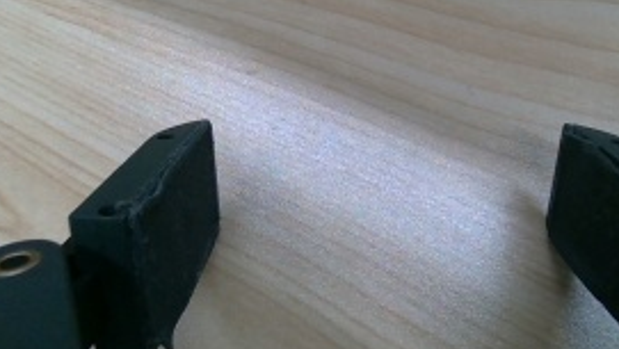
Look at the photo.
closest between pixel (480, 320) and pixel (186, 69): Pixel (480, 320).
more distant: pixel (302, 179) or pixel (174, 306): Pixel (302, 179).
pixel (327, 190) depth (from camera): 4.3 inches.
pixel (352, 115) depth value: 4.6 inches.
